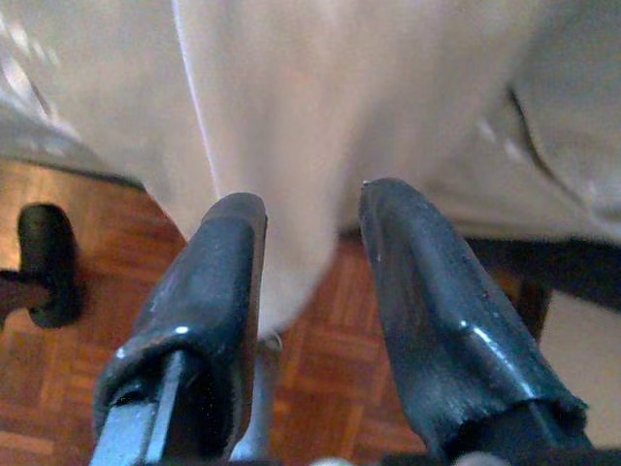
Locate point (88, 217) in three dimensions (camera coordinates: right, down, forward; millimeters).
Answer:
(-358, -18, 634)

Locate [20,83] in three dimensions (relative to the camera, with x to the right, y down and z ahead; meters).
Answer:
(-0.141, -0.071, 0.191)

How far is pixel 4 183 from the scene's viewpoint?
0.619 metres

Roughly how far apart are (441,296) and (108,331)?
2.330 feet

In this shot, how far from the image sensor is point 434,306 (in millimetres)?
60

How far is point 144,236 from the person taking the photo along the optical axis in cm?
64.3

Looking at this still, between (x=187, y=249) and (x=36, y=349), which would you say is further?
(x=36, y=349)

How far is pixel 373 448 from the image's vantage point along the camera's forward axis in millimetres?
706

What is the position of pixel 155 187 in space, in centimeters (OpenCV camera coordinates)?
(-8.2, -2.2, 20.9)

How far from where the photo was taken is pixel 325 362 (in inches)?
27.14

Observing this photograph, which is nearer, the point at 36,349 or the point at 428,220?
the point at 428,220

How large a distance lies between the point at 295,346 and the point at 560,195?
0.545m

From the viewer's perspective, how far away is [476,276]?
6.1cm

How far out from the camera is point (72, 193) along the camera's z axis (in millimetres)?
629

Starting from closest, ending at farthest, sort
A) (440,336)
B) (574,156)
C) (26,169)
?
(440,336)
(574,156)
(26,169)

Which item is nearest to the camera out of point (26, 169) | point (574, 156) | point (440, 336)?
point (440, 336)

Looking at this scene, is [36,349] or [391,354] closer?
[391,354]

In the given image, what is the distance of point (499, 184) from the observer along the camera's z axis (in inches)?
8.50

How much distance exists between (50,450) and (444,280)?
850mm

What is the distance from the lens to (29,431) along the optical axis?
66.2 centimetres

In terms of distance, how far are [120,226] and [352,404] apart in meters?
0.504

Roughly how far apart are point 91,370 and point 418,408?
73.7cm

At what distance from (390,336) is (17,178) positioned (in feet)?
2.405
